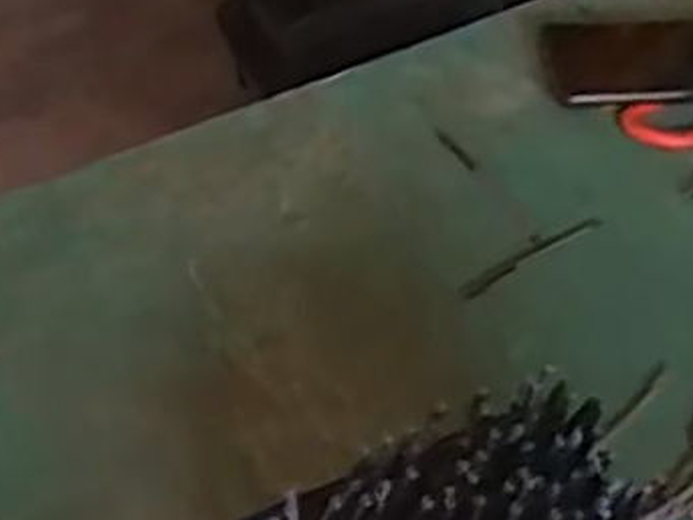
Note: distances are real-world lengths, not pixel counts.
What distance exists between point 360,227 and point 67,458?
20.3cm

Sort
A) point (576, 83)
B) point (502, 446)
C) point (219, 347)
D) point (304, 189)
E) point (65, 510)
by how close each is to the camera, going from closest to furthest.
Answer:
1. point (502, 446)
2. point (65, 510)
3. point (219, 347)
4. point (304, 189)
5. point (576, 83)

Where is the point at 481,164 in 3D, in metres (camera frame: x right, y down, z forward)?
(0.083, -0.058, 0.682)

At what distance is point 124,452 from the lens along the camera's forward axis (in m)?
0.528

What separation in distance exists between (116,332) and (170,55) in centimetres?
114.5

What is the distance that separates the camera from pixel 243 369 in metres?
0.570

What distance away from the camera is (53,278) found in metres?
0.605

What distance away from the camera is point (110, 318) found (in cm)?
58.5

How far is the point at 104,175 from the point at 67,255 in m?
0.062

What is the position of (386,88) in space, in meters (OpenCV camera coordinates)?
(0.026, -0.110, 0.716)

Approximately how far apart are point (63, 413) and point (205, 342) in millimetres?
75

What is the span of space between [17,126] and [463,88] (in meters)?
1.075

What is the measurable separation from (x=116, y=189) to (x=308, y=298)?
0.130 m

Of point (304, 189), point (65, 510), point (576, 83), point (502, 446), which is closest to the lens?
point (502, 446)

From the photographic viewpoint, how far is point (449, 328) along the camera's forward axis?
0.591 m

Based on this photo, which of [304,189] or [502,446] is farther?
[304,189]

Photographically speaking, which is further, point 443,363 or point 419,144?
point 419,144

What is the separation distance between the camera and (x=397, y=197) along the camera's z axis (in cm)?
65.0

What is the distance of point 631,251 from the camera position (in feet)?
2.089

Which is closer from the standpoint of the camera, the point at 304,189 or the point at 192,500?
the point at 192,500

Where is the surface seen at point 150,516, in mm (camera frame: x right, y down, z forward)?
(-84, 111, 506)

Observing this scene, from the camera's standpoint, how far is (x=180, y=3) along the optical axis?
5.404 feet

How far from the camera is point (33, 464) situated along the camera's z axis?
1.712ft
